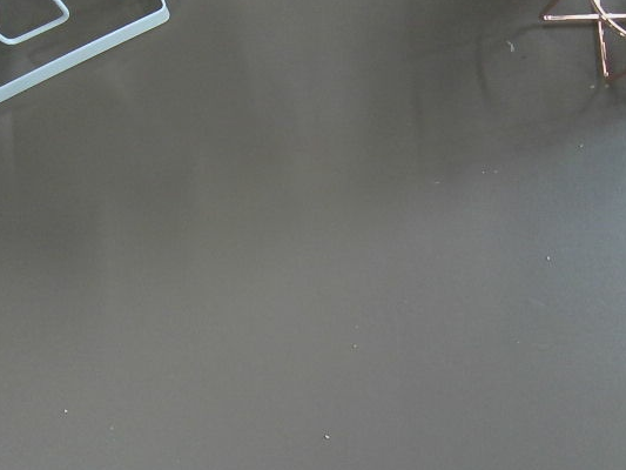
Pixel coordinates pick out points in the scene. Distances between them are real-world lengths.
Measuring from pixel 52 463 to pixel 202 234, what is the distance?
0.172 meters

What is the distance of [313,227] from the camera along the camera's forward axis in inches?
14.03

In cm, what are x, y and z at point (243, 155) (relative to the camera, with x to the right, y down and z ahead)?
(-4.5, -5.2, 35.8)

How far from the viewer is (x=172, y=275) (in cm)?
34.8

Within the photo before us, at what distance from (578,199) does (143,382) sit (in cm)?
30.8

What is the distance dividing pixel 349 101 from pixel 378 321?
5.74 inches

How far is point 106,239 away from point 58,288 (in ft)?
0.143

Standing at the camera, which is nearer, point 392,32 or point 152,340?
point 152,340

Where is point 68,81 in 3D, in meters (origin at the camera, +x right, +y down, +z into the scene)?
(-0.160, -0.100, 0.355)

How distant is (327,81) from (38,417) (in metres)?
0.285

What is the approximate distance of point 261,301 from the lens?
0.350m

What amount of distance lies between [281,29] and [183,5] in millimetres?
67

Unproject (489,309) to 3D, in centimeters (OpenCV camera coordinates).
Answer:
(11.4, 4.8, 35.6)

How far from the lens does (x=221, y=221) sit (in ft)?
1.158

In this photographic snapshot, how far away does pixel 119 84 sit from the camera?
0.357 metres

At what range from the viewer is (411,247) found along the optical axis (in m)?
0.358

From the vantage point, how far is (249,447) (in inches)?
13.42

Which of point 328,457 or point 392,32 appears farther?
point 392,32

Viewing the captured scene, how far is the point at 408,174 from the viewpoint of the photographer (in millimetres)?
364

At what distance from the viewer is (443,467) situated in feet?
1.131

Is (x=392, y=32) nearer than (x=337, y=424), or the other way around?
(x=337, y=424)
